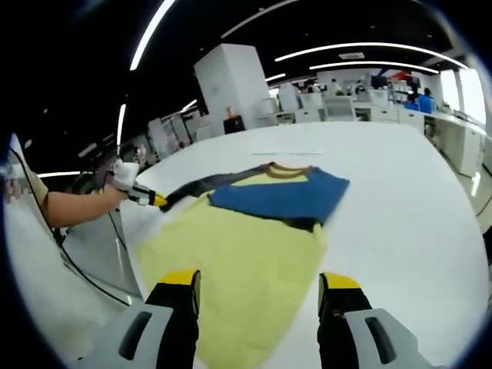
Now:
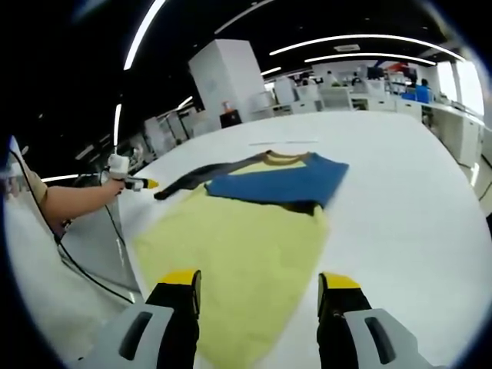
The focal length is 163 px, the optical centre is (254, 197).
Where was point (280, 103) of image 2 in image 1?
[283, 110]
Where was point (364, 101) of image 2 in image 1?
[367, 111]
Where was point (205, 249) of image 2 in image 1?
[207, 260]
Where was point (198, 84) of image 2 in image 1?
[203, 88]
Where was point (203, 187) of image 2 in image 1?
[206, 196]
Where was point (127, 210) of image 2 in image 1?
[130, 214]
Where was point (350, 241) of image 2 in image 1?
[346, 259]
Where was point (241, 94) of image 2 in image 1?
[245, 99]
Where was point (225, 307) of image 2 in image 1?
[226, 316]
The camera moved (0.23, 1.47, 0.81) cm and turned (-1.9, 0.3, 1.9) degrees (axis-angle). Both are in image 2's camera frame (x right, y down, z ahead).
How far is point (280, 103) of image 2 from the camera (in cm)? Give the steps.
Same point in image 1: (283, 110)
Lens distortion: too large to triangulate
Depth ≈ 227.1 cm
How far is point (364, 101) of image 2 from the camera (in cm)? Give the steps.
Same point in image 1: (367, 111)
Lens distortion: too large to triangulate
Depth ≈ 156.0 cm
